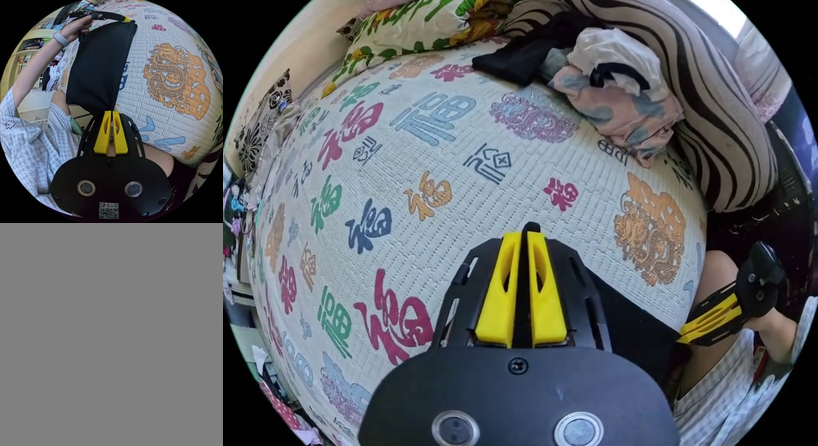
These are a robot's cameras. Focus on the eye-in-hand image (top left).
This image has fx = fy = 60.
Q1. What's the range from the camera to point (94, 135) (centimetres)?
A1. 7.3 centimetres, roughly.

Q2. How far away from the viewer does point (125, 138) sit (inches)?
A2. Looks like 2.8 inches.

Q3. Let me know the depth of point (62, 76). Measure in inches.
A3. Roughly 15.7 inches from the viewpoint.

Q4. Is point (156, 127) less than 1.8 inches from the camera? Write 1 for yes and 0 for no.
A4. 0

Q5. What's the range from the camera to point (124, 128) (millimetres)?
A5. 83 millimetres.

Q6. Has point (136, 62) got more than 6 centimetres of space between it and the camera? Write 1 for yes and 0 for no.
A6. 1

